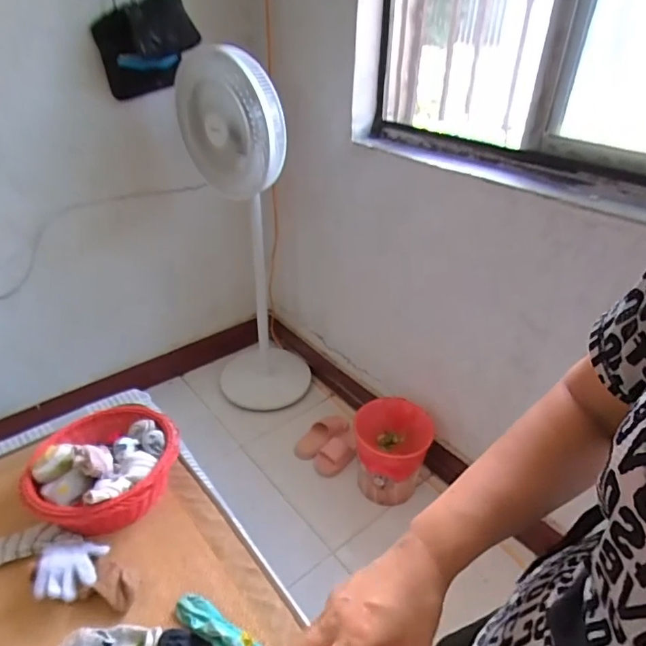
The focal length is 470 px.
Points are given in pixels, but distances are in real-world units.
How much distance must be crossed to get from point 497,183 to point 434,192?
18.2 cm

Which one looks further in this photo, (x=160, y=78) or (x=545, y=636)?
(x=160, y=78)

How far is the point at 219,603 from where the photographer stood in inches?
31.20

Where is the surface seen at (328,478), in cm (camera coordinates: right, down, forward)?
(1.9, 50.2, 153.2)

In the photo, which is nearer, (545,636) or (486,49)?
(545,636)

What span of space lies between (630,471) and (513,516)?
183 millimetres

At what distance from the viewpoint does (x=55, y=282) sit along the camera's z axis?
1584 mm

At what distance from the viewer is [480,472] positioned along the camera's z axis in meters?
0.396

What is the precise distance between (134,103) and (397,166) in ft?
2.661

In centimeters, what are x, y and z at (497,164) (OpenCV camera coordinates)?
(41.1, -37.3, 111.8)

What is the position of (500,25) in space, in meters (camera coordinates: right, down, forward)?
(0.546, -0.917, 1.461)

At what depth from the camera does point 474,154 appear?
117.3cm

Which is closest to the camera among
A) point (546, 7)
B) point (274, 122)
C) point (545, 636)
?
point (545, 636)

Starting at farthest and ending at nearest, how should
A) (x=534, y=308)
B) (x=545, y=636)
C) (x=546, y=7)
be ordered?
(x=546, y=7) → (x=534, y=308) → (x=545, y=636)

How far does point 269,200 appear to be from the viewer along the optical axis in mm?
1716

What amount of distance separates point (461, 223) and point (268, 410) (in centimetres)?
99.6

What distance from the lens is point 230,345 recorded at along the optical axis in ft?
6.766

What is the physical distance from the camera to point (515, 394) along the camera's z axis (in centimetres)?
120.2

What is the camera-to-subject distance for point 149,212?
1628 millimetres

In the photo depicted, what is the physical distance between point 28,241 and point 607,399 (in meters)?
1.604

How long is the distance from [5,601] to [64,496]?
17.2 cm

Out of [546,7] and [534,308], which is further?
[546,7]

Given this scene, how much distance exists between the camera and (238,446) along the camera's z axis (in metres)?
1.619
